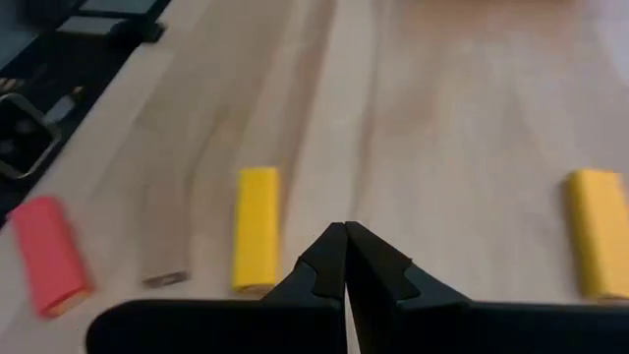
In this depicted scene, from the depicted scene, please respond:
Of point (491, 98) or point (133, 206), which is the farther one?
point (491, 98)

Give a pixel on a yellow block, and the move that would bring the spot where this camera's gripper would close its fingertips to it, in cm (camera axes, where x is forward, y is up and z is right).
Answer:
(257,225), offset (7.2, -0.8, -4.4)

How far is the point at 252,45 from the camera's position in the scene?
294 mm

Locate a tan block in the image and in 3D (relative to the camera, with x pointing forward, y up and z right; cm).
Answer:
(168, 241), at (18.7, -3.6, -8.7)

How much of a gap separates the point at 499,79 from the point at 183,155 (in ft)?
0.824

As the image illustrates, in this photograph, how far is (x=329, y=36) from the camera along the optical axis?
0.965 ft

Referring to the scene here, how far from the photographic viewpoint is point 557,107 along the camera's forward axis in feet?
0.761

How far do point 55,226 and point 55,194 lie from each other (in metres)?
0.042

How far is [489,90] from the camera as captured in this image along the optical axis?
245mm

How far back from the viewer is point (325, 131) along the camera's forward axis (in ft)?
0.766

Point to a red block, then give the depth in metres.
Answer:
(50, 254), 0.179 metres

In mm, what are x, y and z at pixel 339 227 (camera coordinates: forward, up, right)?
(99, -15, 7)

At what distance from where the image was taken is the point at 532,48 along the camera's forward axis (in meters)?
0.268

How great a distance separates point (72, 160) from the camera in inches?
9.17

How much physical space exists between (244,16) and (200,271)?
0.260m

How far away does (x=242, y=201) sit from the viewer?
0.191 m

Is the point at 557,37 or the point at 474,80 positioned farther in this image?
the point at 557,37

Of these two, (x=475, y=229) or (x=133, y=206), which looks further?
(x=133, y=206)

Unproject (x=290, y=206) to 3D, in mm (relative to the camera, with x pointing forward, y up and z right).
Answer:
(202, -17, -16)

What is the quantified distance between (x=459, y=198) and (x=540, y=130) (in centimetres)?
8.6
